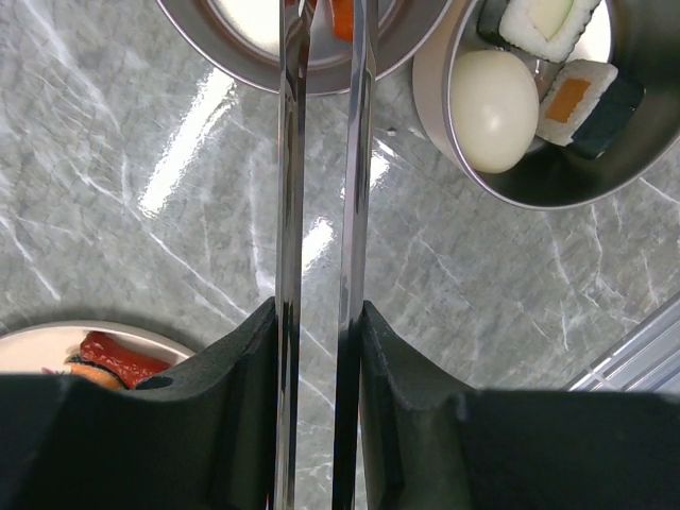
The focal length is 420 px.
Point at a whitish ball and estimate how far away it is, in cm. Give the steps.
Pixel: (494, 96)
Opposite edges: (494, 50), (494, 172)
Size in pixels = 172 − 50 = 122 px
True size ≈ 5.5 cm
Depth = focal length × true size / size in pixels = 420 × 5.5 / 122 = 18.9 cm
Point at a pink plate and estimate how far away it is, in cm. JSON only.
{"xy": [32, 342], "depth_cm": 26.3}
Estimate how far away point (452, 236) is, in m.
0.27
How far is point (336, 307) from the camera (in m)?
0.29
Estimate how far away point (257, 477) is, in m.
0.09
